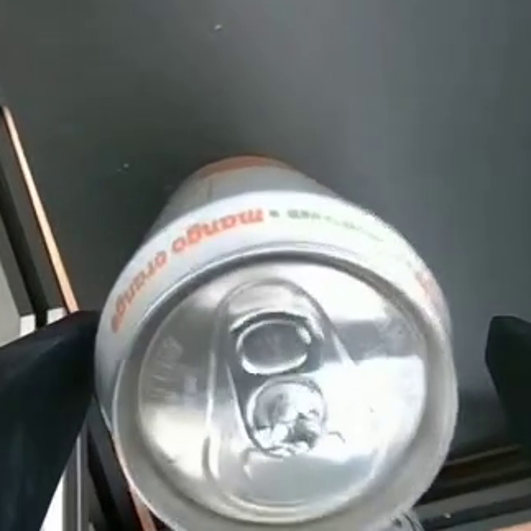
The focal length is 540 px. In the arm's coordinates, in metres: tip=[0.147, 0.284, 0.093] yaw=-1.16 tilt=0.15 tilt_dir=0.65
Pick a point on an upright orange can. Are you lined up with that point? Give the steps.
Upright orange can: pixel (273, 370)
Going straight down, the gripper lands at: (298, 327)
Offset right in the image ~ -0.005 m
Offset up in the image ~ 0.003 m
Image right, in the arm's axes = (cos(yaw), sin(yaw)) = (cos(-1.16), sin(-1.16)) = (0.399, -0.917)
Image up, in the arm's axes = (-sin(yaw), cos(yaw)) = (0.917, 0.399)
Move = offset right * image right + offset up * image up = -0.005 * (0.399, -0.917) + 0.003 * (0.917, 0.399) = (0.001, 0.006) m
Goal = tip + move = (0.147, 0.284) + (0.001, 0.006) = (0.148, 0.290) m
Distance to move = sqrt(0.001**2 + 0.006**2) = 0.006 m
Lined up (within 0.02 m)? 0.006 < 0.02, so yes
